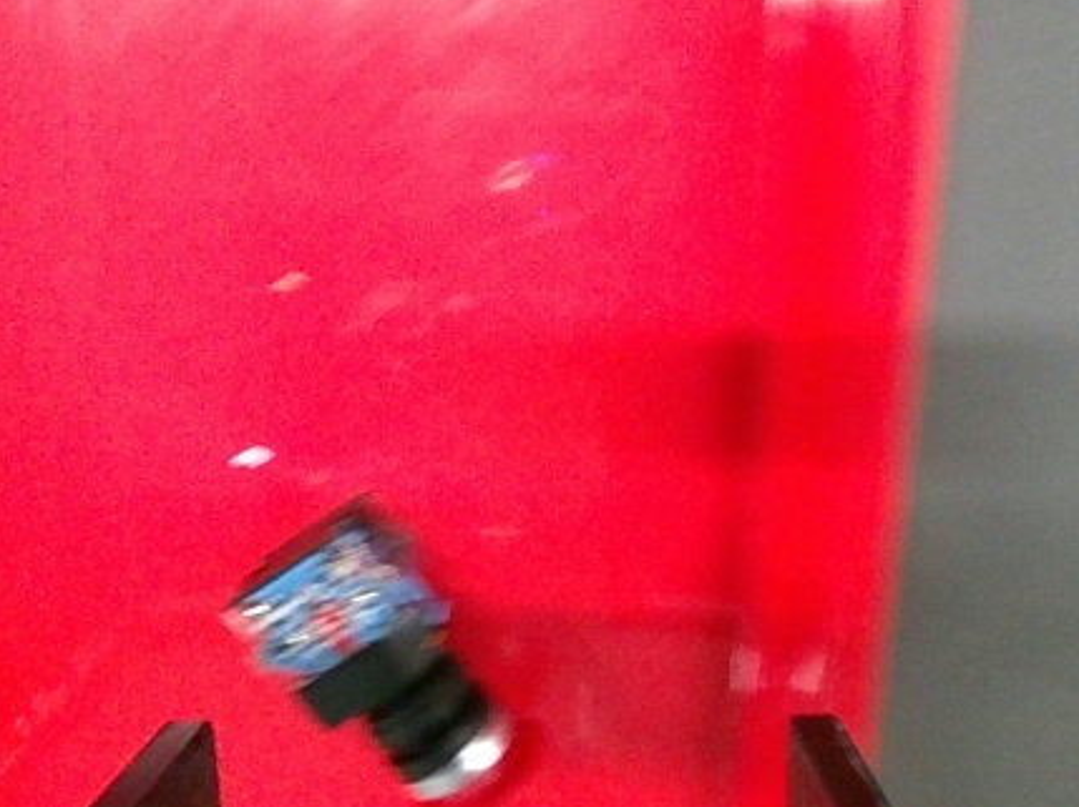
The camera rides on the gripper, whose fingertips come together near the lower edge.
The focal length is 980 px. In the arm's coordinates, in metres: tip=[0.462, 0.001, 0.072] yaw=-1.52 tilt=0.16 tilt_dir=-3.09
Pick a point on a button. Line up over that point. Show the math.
Button: at (368, 642)
Going straight down, the gripper lands at: (526, 585)
Error right in the image ≈ -0.033 m
Error up in the image ≈ 0.000 m
Image right, in the arm's axes = (cos(yaw), sin(yaw)) = (cos(-1.52), sin(-1.52)) = (0.051, -0.999)
Image up, in the arm's axes = (-sin(yaw), cos(yaw)) = (0.999, 0.051)
Move = error right · image right + error up · image up = -0.033 · (0.051, -0.999) + 0.000 · (0.999, 0.051) = (-0.002, 0.033) m
Target = tip + move = (0.462, 0.001) + (-0.002, 0.033) = (0.460, 0.034) m
Length of the move = √((-0.002)² + 0.033²) = 0.033 m
Lined up already (within 0.02 m)? 0.033 ≥ 0.02, so no
